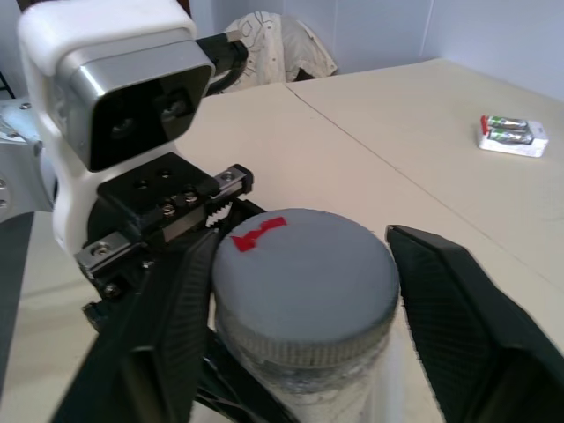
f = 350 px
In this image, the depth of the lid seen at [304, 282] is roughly 0.08 metres.
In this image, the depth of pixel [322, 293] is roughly 0.08 metres.
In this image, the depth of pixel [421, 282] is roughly 0.08 metres.
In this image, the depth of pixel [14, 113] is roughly 0.16 metres.
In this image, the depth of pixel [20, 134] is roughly 0.16 metres.
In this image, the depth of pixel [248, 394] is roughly 0.09 metres.
